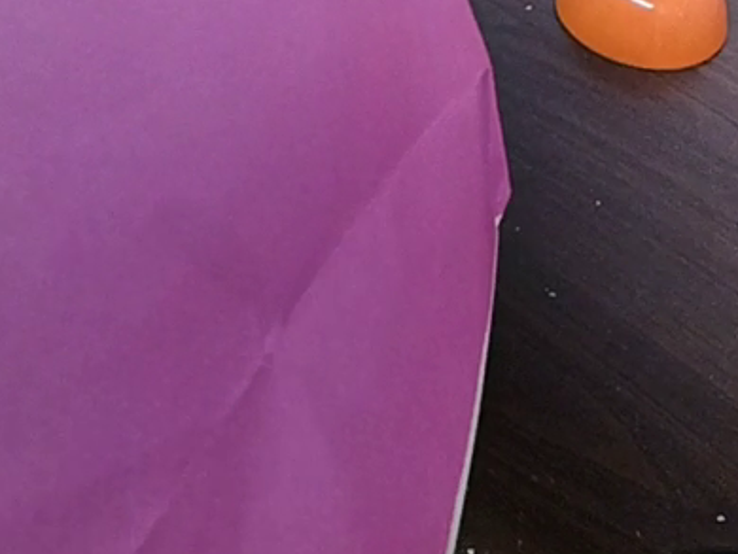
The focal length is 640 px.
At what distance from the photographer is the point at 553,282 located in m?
0.299

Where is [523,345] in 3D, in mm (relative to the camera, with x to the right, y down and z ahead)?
(70, 31, 287)

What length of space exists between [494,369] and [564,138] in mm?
139

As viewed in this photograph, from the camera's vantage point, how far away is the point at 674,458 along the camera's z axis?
250 millimetres

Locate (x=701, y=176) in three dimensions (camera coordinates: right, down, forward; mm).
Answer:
(179, -55, 313)

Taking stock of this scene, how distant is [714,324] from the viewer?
0.899 ft

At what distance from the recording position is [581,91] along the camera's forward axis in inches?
13.84

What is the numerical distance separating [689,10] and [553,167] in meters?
0.135

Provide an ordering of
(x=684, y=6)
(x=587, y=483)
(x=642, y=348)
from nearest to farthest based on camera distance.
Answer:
(x=587, y=483), (x=642, y=348), (x=684, y=6)

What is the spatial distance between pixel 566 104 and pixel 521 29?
0.072 meters

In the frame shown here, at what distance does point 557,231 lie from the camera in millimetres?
311

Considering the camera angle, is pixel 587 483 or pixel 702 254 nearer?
pixel 587 483

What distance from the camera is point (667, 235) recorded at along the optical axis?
0.300m

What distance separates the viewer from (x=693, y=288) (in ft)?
0.933

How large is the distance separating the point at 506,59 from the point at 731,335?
210mm

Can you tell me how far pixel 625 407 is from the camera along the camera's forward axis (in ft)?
0.869

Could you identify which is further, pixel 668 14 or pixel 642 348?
pixel 668 14

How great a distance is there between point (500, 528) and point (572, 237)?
0.145m

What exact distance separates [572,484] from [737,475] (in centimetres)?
7.6

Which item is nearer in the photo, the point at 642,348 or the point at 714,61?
the point at 642,348

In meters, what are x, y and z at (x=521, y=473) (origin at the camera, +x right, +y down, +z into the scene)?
(0.065, 0.084, 0.260)

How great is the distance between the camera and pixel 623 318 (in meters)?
0.284

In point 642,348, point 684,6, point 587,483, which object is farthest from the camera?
point 684,6
